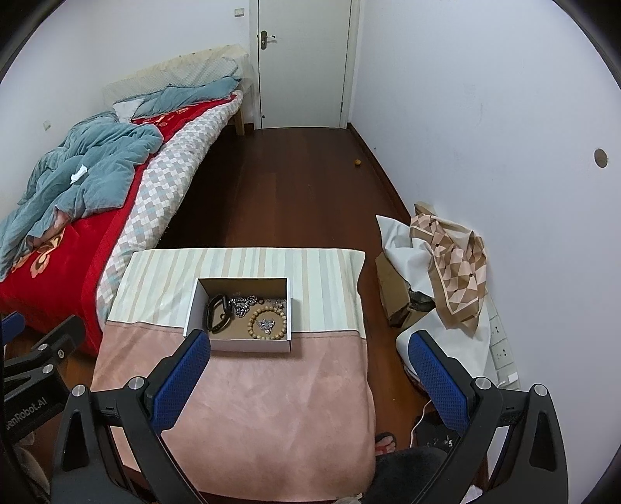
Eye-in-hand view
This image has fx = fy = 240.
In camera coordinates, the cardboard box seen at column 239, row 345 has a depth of 380 millimeters.
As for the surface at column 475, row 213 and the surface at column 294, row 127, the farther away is the surface at column 294, row 127.
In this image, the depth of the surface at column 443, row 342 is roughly 693 millimeters.
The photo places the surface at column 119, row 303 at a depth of 444 millimeters.
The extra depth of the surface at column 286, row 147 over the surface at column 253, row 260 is 1310 millimeters.
